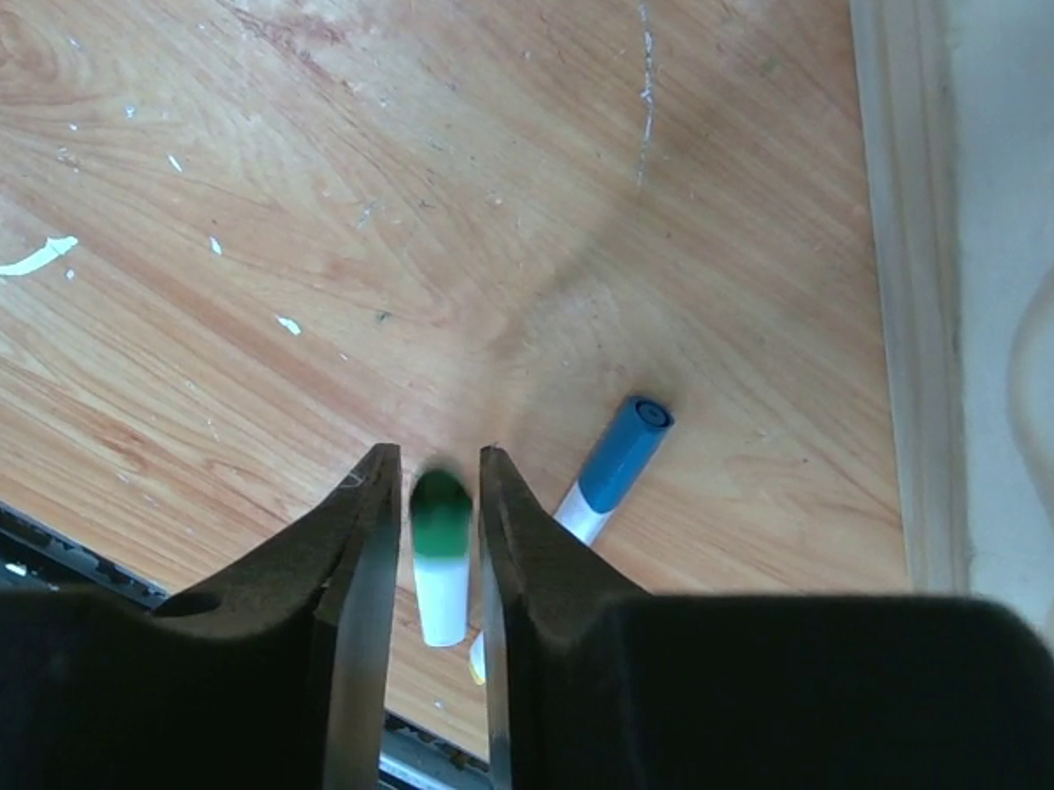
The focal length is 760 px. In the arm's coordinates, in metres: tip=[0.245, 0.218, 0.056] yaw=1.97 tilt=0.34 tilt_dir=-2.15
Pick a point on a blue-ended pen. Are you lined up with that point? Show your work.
Blue-ended pen: at (617, 456)
Spot straight below the gripper: (481, 350)
Gap right in the picture ≈ 0.036 m
Gap up in the picture ≈ -0.021 m
Picture right, in the arm's axes = (cos(yaw), sin(yaw)) = (cos(1.97), sin(1.97)) = (-0.389, 0.921)
Picture up, in the arm's axes = (-sin(yaw), cos(yaw)) = (-0.921, -0.389)
Move = gap right × picture right + gap up × picture up = 0.036 × (-0.389, 0.921) + (-0.021) × (-0.921, -0.389) = (0.005, 0.041) m
Goal = tip + move = (0.245, 0.218) + (0.005, 0.041) = (0.250, 0.259) m
Length of the move = √(0.005² + 0.041²) = 0.041 m
Lined up (within 0.02 m)? 0.041 ≥ 0.02, so no
